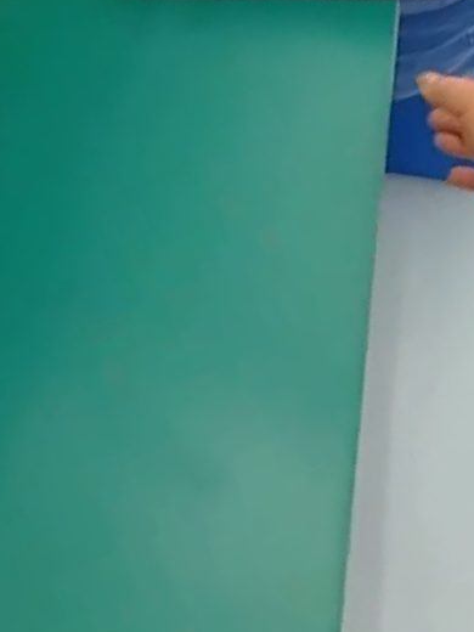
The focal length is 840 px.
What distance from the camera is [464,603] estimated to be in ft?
3.153

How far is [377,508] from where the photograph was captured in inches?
40.73

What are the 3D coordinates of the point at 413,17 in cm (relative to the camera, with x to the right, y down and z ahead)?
(22.2, -37.3, 104.0)

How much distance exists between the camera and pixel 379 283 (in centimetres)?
105.1

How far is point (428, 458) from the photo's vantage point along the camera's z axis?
3.334 ft

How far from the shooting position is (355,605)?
3.291ft

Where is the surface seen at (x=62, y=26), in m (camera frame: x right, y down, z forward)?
(-0.121, -0.203, 0.604)

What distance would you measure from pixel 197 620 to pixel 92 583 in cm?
6.8

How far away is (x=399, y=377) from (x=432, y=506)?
163mm

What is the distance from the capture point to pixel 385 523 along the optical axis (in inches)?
40.33

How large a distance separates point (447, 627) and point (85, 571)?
613 mm

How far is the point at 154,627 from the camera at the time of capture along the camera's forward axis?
1.630ft

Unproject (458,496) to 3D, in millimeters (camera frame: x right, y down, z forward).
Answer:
(269, 219, 991)

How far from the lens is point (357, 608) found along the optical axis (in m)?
1.002

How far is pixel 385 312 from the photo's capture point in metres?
1.055
